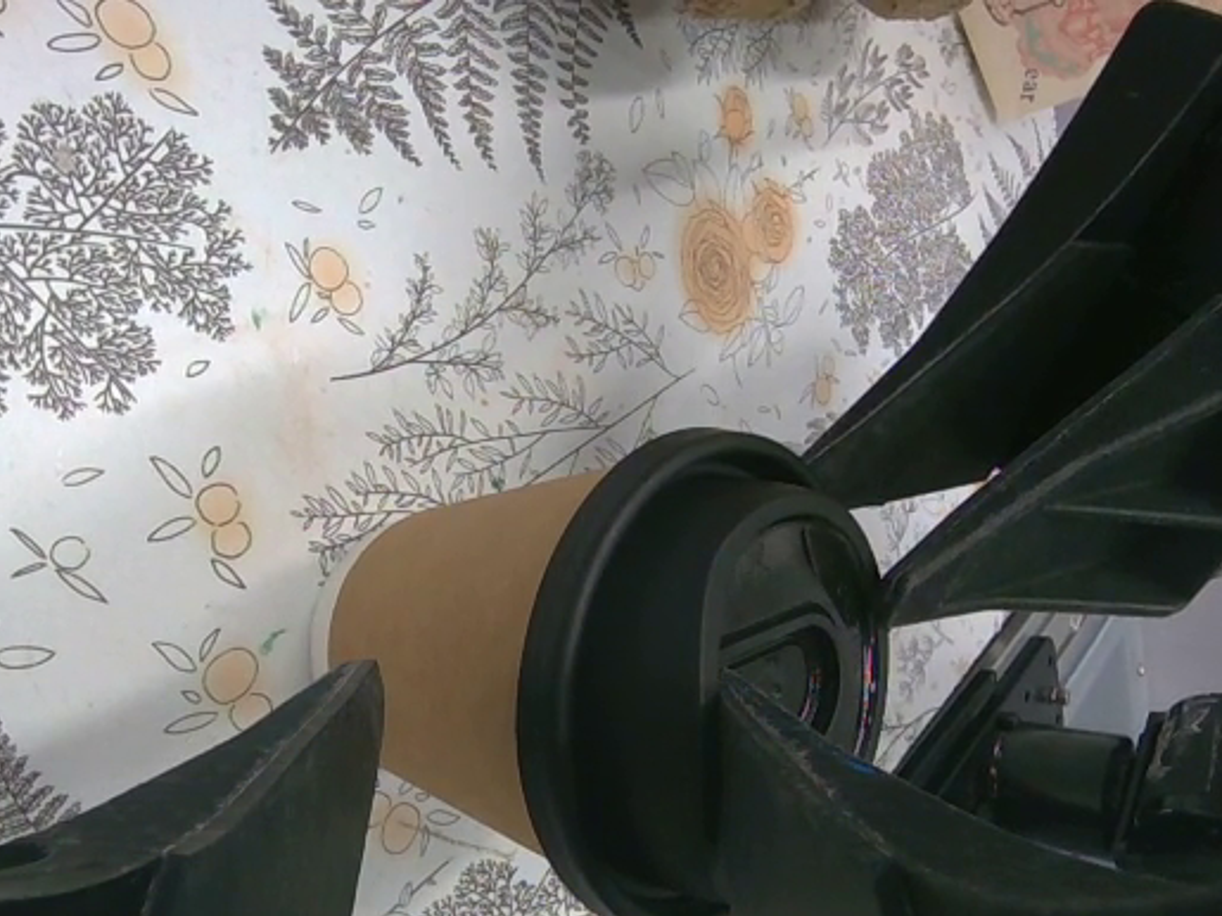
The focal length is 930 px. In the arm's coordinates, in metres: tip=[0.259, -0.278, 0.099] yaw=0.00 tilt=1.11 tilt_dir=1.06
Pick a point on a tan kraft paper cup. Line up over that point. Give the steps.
Tan kraft paper cup: at (430, 603)
Going straight down, the gripper lands at: (537, 690)
Offset right in the image ≈ 0.002 m
Offset up in the image ≈ 0.014 m
Image right, in the arm's axes = (cos(yaw), sin(yaw)) = (cos(0.00), sin(0.00)) = (1.000, 0.000)
Image up, in the arm's axes = (-sin(yaw), cos(yaw)) = (0.000, 1.000)
Move = offset right × image right + offset up × image up = 0.002 × (1.000, 0.000) + 0.014 × (0.000, 1.000) = (0.002, 0.014) m
Goal = tip + move = (0.259, -0.278) + (0.002, 0.014) = (0.261, -0.264) m
Length of the move = √(0.002² + 0.014²) = 0.014 m
Lined up before the move (within 0.02 m)? 0.014 < 0.02, so yes
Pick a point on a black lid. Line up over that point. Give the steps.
Black lid: at (703, 563)
Going straight down, the gripper lands at: (537, 690)
Offset right in the image ≈ 0.009 m
Offset up in the image ≈ 0.020 m
Image right, in the arm's axes = (cos(yaw), sin(yaw)) = (cos(0.00), sin(0.00)) = (1.000, 0.000)
Image up, in the arm's axes = (-sin(yaw), cos(yaw)) = (0.000, 1.000)
Move = offset right × image right + offset up × image up = 0.009 × (1.000, 0.000) + 0.020 × (0.000, 1.000) = (0.009, 0.020) m
Goal = tip + move = (0.259, -0.278) + (0.009, 0.020) = (0.268, -0.258) m
Length of the move = √(0.009² + 0.020²) = 0.022 m
Lined up before the move (within 0.02 m)? 0.022 ≥ 0.02, so no
